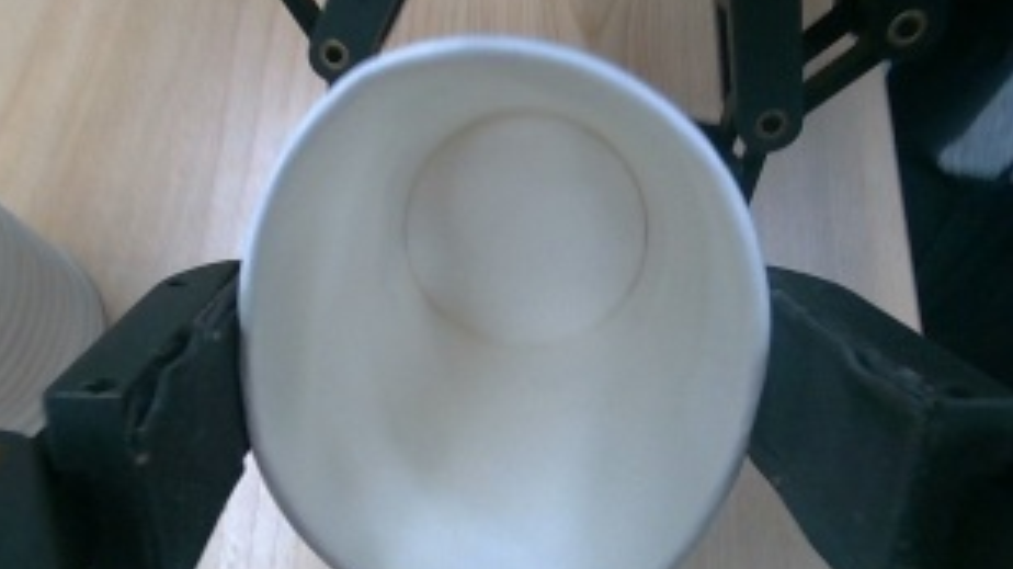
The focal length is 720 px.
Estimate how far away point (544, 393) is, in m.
0.132
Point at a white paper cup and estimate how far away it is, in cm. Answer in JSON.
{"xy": [504, 304], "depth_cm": 14.2}
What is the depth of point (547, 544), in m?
0.102
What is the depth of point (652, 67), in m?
0.254
